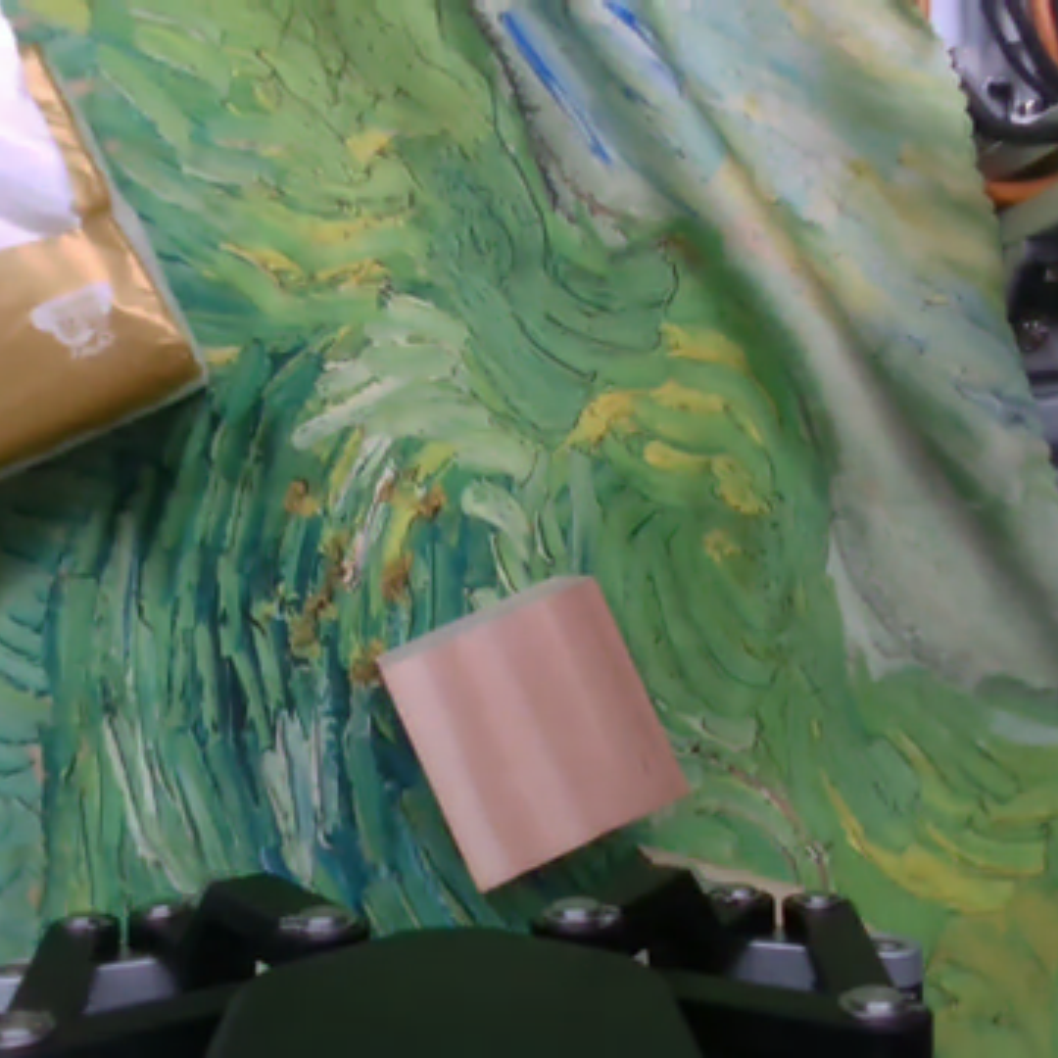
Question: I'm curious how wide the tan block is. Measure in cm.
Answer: 5.7

